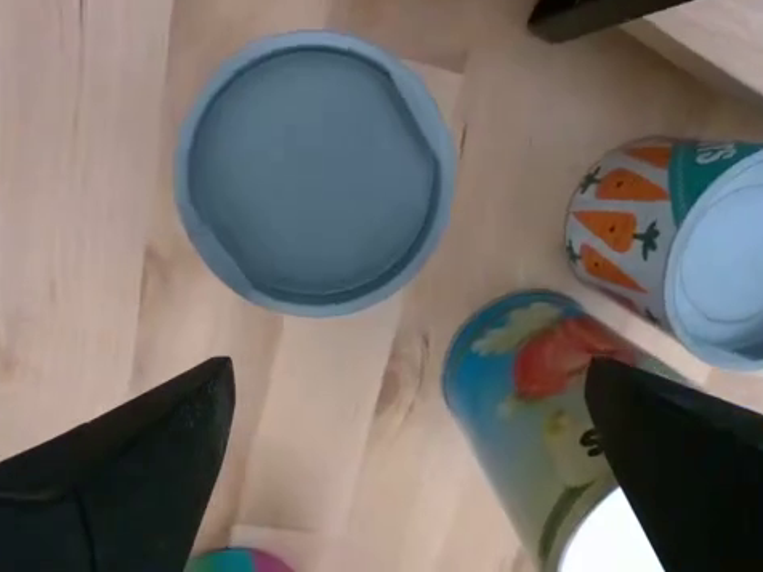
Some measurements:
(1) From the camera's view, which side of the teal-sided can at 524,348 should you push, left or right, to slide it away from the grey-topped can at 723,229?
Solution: right
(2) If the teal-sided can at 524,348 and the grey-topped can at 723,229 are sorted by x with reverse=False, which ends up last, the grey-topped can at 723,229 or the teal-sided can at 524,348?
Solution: the grey-topped can
